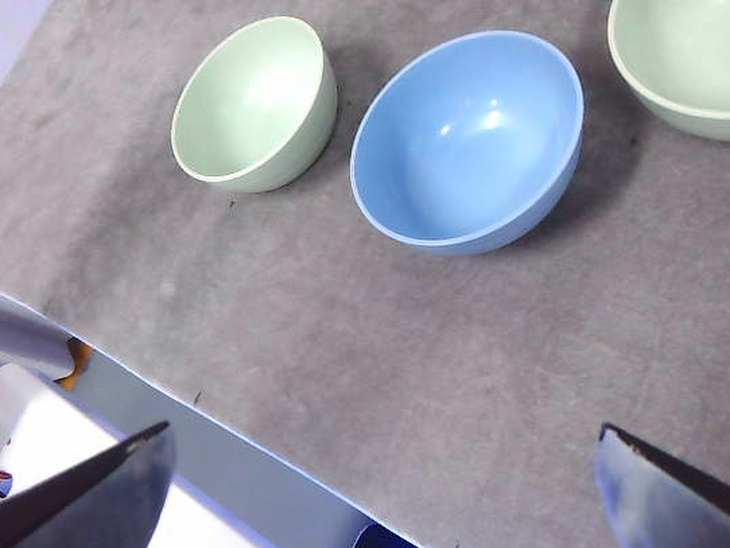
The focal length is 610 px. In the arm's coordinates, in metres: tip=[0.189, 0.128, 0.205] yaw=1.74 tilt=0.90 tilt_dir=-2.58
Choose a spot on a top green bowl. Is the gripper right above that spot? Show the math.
Top green bowl: at (718, 67)
Going straight down, the gripper lands at: (559, 535)
Error right in the picture ≈ 0.116 m
Error up in the picture ≈ 0.239 m
Picture right, in the arm's axes = (cos(yaw), sin(yaw)) = (cos(1.74), sin(1.74)) = (-0.168, 0.986)
Picture up, in the arm's axes = (-sin(yaw), cos(yaw)) = (-0.986, -0.168)
Move = error right × picture right + error up × picture up = 0.116 × (-0.168, 0.986) + 0.239 × (-0.986, -0.168) = (-0.255, 0.074) m
New position = tip + move = (0.189, 0.128) + (-0.255, 0.074) = (-0.066, 0.202) m
Length of the move = √((-0.255)² + 0.074²) = 0.266 m
Lined up (within 0.02 m)? 0.266 ≥ 0.02, so no
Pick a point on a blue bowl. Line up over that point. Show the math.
Blue bowl: at (466, 151)
Going straight down, the gripper lands at: (559, 535)
Error right in the picture ≈ -0.032 m
Error up in the picture ≈ 0.239 m
Picture right, in the arm's axes = (cos(yaw), sin(yaw)) = (cos(1.74), sin(1.74)) = (-0.168, 0.986)
Picture up, in the arm's axes = (-sin(yaw), cos(yaw)) = (-0.986, -0.168)
Move = error right × picture right + error up × picture up = -0.032 × (-0.168, 0.986) + 0.239 × (-0.986, -0.168) = (-0.230, -0.072) m
New position = tip + move = (0.189, 0.128) + (-0.230, -0.072) = (-0.041, 0.056) m
Length of the move = √((-0.230)² + (-0.072)²) = 0.241 m
Lined up already (within 0.02 m)? 0.241 ≥ 0.02, so no
